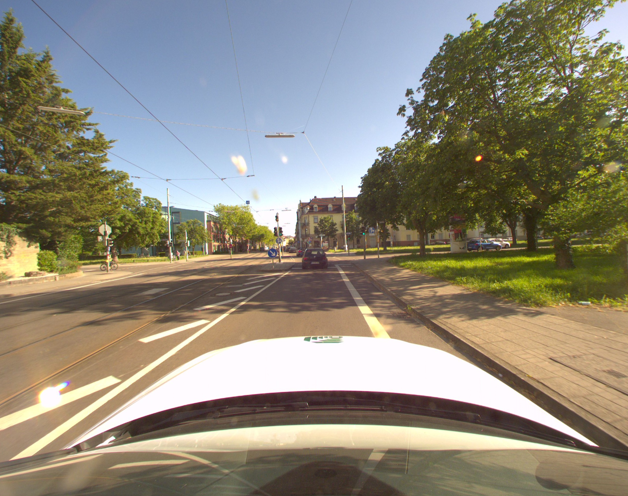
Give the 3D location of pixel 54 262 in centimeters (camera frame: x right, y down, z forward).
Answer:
(-1861, 101, 1760)

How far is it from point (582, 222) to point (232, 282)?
12.0m

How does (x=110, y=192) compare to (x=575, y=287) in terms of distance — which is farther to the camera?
(x=110, y=192)

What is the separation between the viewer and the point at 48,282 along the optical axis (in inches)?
555

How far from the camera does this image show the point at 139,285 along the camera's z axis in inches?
436

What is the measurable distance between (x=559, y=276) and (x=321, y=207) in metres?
69.5

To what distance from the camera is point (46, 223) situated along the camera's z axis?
60.3 ft

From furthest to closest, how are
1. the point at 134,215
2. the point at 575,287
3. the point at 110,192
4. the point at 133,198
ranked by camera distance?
the point at 133,198, the point at 134,215, the point at 110,192, the point at 575,287

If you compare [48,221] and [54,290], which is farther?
[48,221]

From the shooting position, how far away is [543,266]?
33.0 feet

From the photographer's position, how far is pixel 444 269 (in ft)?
32.7

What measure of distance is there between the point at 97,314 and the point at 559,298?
1101 cm

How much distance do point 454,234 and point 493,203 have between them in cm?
1387

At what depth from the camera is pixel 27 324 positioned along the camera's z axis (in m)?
5.43

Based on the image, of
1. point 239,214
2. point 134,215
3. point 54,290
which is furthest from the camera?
point 239,214

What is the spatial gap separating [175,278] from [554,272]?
55.4ft

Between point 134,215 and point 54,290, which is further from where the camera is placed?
point 134,215

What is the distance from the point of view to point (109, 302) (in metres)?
7.33

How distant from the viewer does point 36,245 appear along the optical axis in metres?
16.6

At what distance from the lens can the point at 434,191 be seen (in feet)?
34.5

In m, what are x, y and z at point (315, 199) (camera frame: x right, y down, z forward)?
(0.46, -15.71, 77.54)

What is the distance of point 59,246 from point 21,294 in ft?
31.3

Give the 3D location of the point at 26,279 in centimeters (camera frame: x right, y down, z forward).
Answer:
(-1598, 173, 1370)
